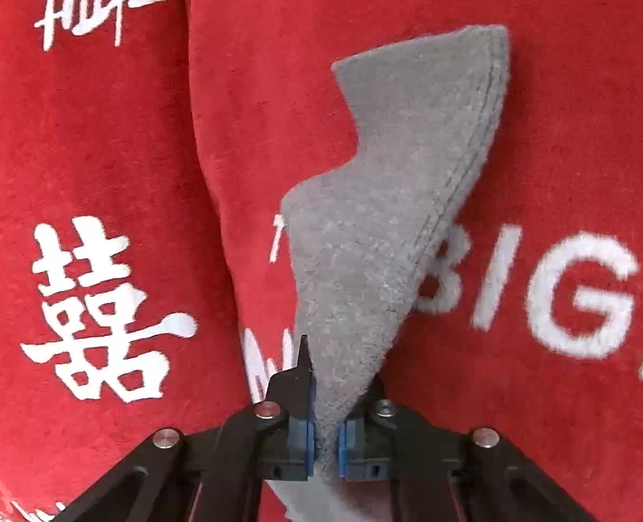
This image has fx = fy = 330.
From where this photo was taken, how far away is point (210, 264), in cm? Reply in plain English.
Along the camera's viewing axis, point (210, 264) is 32.4cm out.

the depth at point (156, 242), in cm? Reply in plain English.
The z-distance from the camera to point (156, 242) is 28.1cm.

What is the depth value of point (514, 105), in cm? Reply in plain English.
The camera is separated from point (514, 105) by 6.5cm.

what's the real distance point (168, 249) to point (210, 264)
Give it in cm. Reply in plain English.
distance from point (168, 249) to point (210, 264) is roughly 4.9cm

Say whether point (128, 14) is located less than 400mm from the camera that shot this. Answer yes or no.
Yes

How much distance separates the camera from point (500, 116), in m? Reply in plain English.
The camera is separated from point (500, 116) by 0.068m.

